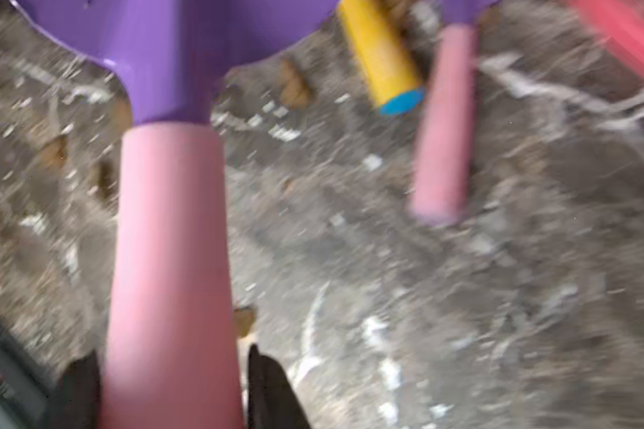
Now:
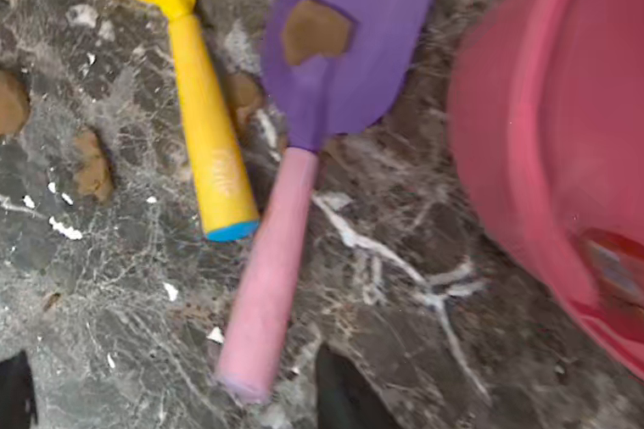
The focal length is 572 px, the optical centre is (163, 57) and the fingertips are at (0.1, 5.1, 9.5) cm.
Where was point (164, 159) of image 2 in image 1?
[345, 66]
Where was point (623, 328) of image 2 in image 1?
out of view
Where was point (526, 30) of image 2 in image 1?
out of view
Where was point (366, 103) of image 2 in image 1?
out of view
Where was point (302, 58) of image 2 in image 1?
out of view
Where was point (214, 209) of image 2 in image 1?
[379, 89]
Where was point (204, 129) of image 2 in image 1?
[363, 32]
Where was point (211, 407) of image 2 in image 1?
[425, 242]
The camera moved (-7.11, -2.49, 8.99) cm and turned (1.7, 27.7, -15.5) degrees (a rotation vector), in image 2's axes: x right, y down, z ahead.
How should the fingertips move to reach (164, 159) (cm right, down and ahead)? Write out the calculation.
Same point in image 1: (345, 66)
Lens distortion: small
Without the rotation = (345, 66) rotated by (-1.7, -27.7, 15.5) degrees = (54, 92)
Disparity in x = 54 - 164 = -110 px
Pixels from centre = 54 - 163 = -109 px
Depth = (focal length * move right - pixels from centre * move ahead) / disparity = (572 * (-7.11) - (-109) * 8.99) / (-110) = (-4066.92 - (-979.91)) / (-110) = -3087.01 / (-110) = 28.1 cm
Right of the camera ≈ 0.1 cm
Down from the camera ≈ 4.7 cm
From the fingertips = (right, down, depth) - fingertips = (0.1, 4.7, 28.1) - (0.1, 5.1, 9.5) = (0.0, -0.4, 18.6) cm
Between the fingers? no
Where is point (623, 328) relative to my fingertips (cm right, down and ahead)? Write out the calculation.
Same point in image 1: out of view, so can't triangulate
Estimated depth ≈ 18.6 cm
Right of the camera ≈ 15.0 cm
Down from the camera ≈ 8.2 cm
From the fingertips = (right, down, depth) - fingertips = (15.0, 8.2, 18.6) - (0.1, 5.1, 9.5) = (14.9, 3.1, 9.1) cm
Between the fingers? no
